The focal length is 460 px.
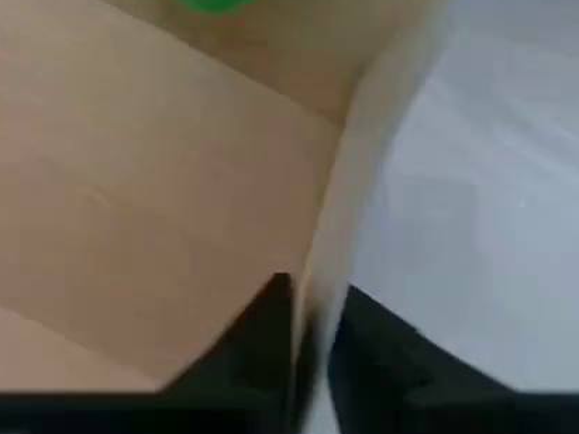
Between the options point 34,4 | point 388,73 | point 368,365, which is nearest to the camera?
point 368,365

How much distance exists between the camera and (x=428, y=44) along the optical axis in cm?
12.4

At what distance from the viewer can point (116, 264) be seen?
11.5 cm

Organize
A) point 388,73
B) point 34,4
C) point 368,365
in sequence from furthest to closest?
point 388,73
point 34,4
point 368,365

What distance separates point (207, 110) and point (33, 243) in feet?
0.186

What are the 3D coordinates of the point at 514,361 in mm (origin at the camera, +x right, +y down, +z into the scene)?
(72, 46, 149)

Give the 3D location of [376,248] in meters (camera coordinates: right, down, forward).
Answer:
(0.026, 0.009, 0.137)

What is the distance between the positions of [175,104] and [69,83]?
1.02 inches

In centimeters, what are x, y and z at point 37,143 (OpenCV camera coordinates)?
(-6.2, -1.8, 10.8)

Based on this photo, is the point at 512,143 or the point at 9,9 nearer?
the point at 9,9

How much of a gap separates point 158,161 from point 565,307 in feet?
0.434

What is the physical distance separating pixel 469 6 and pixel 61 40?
0.345ft

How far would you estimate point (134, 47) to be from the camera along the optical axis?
0.344 feet

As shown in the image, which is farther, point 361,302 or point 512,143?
point 512,143

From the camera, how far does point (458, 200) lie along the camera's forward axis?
13.6 cm

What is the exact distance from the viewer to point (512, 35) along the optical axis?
0.413 ft

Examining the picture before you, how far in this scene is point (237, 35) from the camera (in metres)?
0.106

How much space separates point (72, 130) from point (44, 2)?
2.9 centimetres

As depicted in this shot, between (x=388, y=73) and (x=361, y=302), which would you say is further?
(x=388, y=73)

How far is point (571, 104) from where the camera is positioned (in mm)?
132

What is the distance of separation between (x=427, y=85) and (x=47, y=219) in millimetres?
108

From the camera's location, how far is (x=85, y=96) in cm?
10.6

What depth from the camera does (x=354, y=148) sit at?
12.9cm
